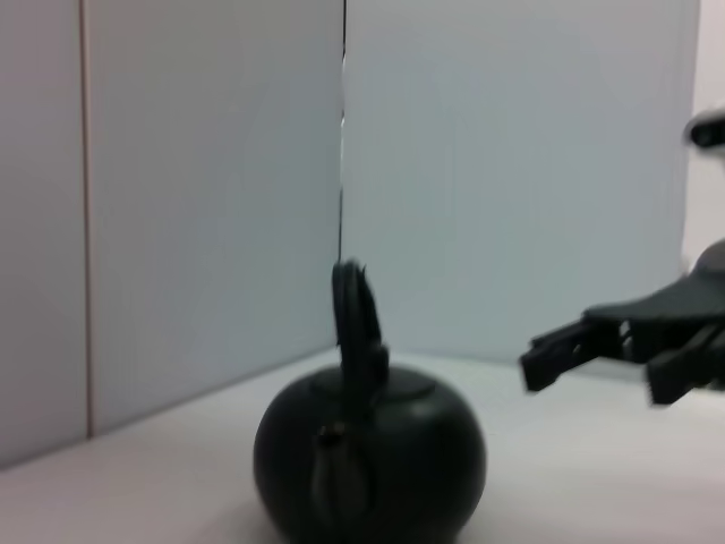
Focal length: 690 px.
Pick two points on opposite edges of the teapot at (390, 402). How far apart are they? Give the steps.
Actual span ≈ 11.2 cm
Edges: (271, 402), (467, 402)
Span in pixels = 467 − 271 = 196 px
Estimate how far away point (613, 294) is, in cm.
76.2
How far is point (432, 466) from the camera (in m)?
0.354
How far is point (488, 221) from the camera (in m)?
0.811
